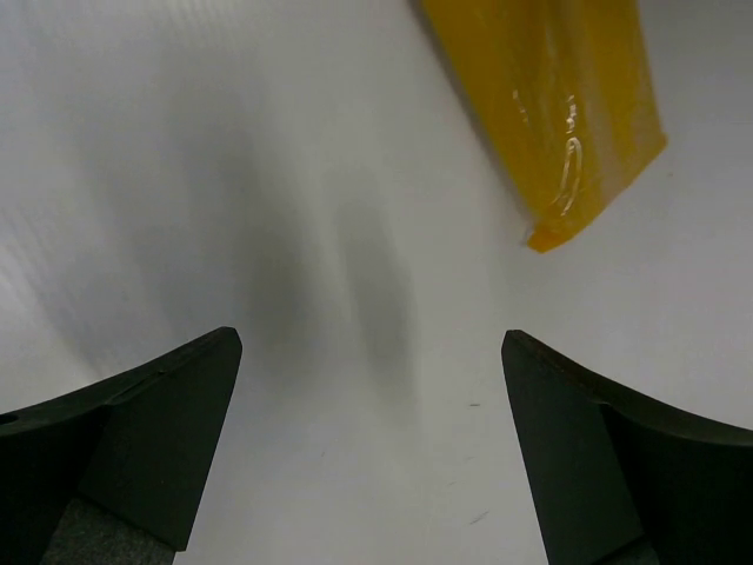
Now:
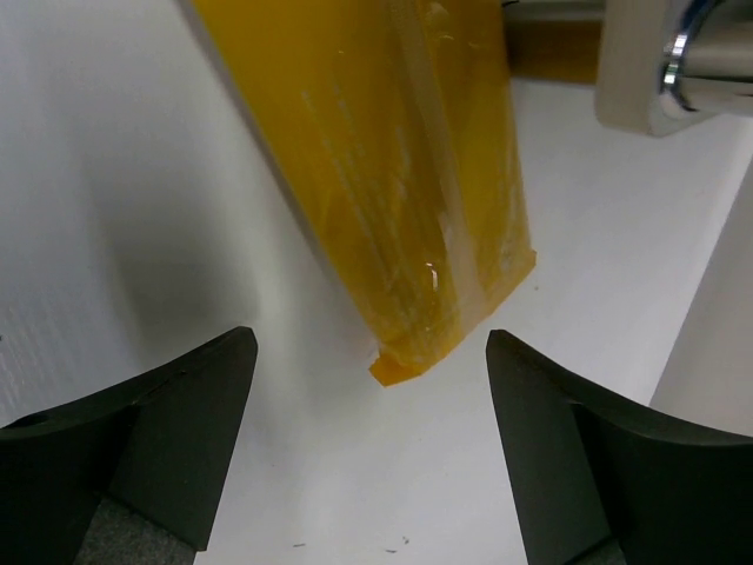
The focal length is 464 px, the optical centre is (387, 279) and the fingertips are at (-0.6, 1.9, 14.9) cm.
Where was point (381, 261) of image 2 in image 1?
[535, 137]
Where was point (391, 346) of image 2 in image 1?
[545, 215]
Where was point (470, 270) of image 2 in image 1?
[607, 142]
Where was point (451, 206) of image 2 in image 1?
[587, 82]
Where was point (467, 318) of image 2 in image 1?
[608, 187]
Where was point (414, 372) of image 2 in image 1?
[566, 236]
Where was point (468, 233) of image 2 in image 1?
[604, 108]
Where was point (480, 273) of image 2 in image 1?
[617, 146]
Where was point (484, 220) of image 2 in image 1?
[616, 96]
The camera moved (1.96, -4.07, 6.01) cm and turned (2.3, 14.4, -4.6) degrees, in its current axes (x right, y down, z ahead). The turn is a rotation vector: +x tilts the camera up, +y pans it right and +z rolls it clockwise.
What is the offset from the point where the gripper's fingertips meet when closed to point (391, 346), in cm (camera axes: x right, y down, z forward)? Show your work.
Match in image 1: (545, 215)
Lens distortion: small
Corrected for the turn = (545, 215) rotated by (-2.3, -14.4, 4.6) degrees = (426, 244)
Shift in y = 244 − 346 = -102 px
Pixels from centre = 244 − 279 = -35 px
Depth = (focal length × move down − pixels from centre × move ahead) / shift = (464 × (-4.07) − (-35) × 6.01) / (-102) = (-1888.48 − (-210.35)) / (-102) = -1678.13 / (-102) = 16.5 cm
Right of the camera = (x − centre x) × depth / focal length = (391 − 387) × 16.5 / 464 = 0.1 cm
Down from the camera = (y − centre y) × depth / focal length = (346 − 279) × 16.5 / 464 = 2.4 cm
From the fingertips = (right, down, depth) − fingertips = (0.1, 2.4, 16.5) − (-0.6, 1.9, 14.9) = (0.7, 0.5, 1.6) cm
Between the fingers? maybe
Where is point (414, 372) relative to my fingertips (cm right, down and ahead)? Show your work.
Match in image 1: (566, 236)
Lens distortion: small
Corrected for the turn = (566, 236) rotated by (-2.3, -14.4, 4.6) degrees = (443, 266)
Shift in y = 266 − 372 = -106 px
Pixels from centre = 266 − 279 = -13 px
Depth = (focal length × move down − pixels from centre × move ahead) / shift = (464 × (-4.07) − (-13) × 6.01) / (-106) = (-1888.48 − (-78.13)) / (-106) = -1810.35 / (-106) = 17.1 cm
Right of the camera = (x − centre x) × depth / focal length = (414 − 387) × 17.1 / 464 = 1.0 cm
Down from the camera = (y − centre y) × depth / focal length = (372 − 279) × 17.1 / 464 = 3.4 cm
From the fingertips = (right, down, depth) − fingertips = (1.0, 3.4, 17.1) − (-0.6, 1.9, 14.9) = (1.6, 1.5, 2.2) cm
Between the fingers? no
